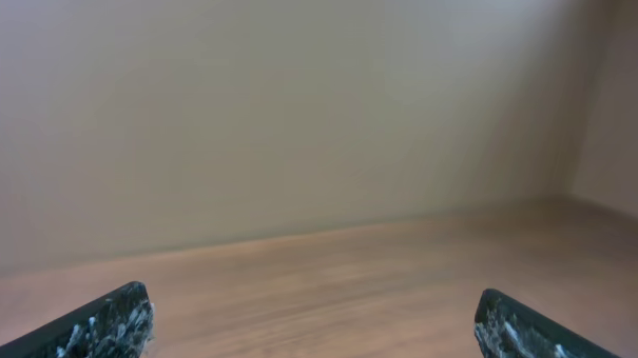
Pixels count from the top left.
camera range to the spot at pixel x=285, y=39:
59.8 cm.
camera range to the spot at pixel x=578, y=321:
47.2 cm.
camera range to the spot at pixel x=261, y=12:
57.2 cm.
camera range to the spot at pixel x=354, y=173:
72.3 cm.
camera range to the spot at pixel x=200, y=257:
61.3 cm.
